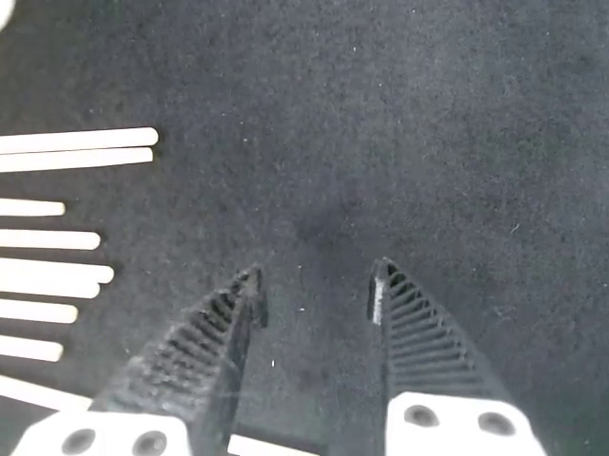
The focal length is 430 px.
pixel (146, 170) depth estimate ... 153 mm
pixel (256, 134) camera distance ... 154 mm
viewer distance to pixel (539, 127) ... 156 mm
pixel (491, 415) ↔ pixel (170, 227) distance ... 115 mm
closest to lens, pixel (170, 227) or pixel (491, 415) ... Pixel (491, 415)
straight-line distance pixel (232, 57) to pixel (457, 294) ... 118 mm
